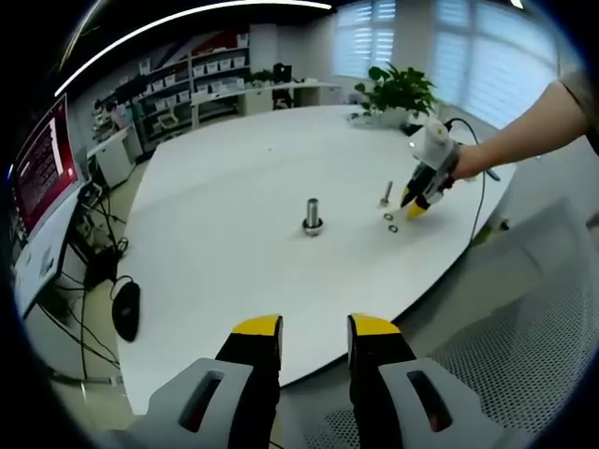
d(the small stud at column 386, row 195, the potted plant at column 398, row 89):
678 mm
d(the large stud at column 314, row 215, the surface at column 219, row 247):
180 mm
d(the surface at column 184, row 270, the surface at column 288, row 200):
256 mm
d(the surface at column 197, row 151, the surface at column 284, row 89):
3613 mm
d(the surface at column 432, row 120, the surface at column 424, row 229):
227 mm
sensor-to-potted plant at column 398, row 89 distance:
688 mm
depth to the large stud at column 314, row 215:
331 mm
